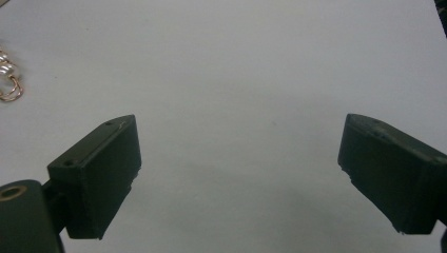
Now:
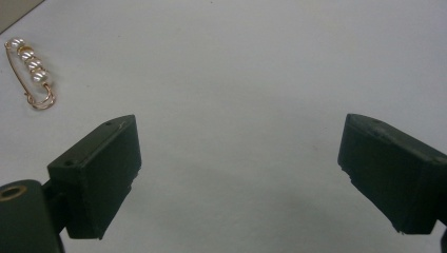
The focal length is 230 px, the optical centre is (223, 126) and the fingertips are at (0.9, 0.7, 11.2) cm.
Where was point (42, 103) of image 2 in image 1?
[9, 95]
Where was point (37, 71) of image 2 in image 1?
[3, 64]
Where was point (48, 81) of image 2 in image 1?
[14, 74]
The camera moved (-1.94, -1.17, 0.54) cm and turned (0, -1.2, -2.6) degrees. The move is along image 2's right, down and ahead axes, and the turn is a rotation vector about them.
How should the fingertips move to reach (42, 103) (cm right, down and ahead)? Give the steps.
In image 1: (9, 95)
Lens distortion: small
Corrected for the turn = (9, 95) rotated by (0, 1.2, 2.6) degrees = (19, 86)
Shift in x = 19 - 42 = -23 px
Pixels from centre = 19 - 223 = -204 px
Depth = (focal length * move right - pixels from centre * move ahead) / shift = (230 * (-1.94) - (-204) * 0.54) / (-23) = (-446.2 - (-110.16)) / (-23) = -336.04 / (-23) = 14.6 cm
Right of the camera = (x - centre x) * depth / focal length = (42 - 223) * 14.6 / 230 = -11.5 cm
Down from the camera = (y - centre y) * depth / focal length = (103 - 126) * 14.6 / 230 = -1.5 cm
Offset = (right, down, depth) - fingertips = (-11.5, -1.5, 14.6) - (0.9, 0.7, 11.2) = (-12.4, -2.2, 3.4) cm
Between the fingers? no
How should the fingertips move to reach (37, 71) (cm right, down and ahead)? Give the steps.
In image 1: (3, 64)
Lens distortion: small
Corrected for the turn = (3, 64) rotated by (0, 1.2, 2.6) degrees = (15, 56)
Shift in x = 15 - 37 = -22 px
Pixels from centre = 15 - 223 = -208 px
Depth = (focal length * move right - pixels from centre * move ahead) / shift = (230 * (-1.94) - (-208) * 0.54) / (-22) = (-446.2 - (-112.32)) / (-22) = -333.88 / (-22) = 15.2 cm
Right of the camera = (x - centre x) * depth / focal length = (37 - 223) * 15.2 / 230 = -12.3 cm
Down from the camera = (y - centre y) * depth / focal length = (71 - 126) * 15.2 / 230 = -3.6 cm
Offset = (right, down, depth) - fingertips = (-12.3, -3.6, 15.2) - (0.9, 0.7, 11.2) = (-13.2, -4.3, 4.0) cm
Between the fingers? no
